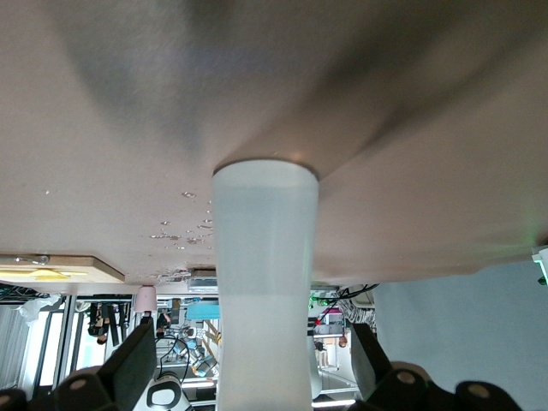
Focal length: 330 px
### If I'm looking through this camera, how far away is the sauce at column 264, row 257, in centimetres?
18.2 centimeters

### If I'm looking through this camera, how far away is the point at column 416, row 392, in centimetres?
9.6 centimeters

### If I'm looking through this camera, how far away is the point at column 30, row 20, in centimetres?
9.9 centimeters

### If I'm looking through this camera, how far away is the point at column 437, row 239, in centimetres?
42.4 centimeters

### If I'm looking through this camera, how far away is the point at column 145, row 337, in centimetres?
13.8 centimeters

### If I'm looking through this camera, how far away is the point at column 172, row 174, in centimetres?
21.2 centimeters

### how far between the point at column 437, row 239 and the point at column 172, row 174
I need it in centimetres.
35.1 centimeters

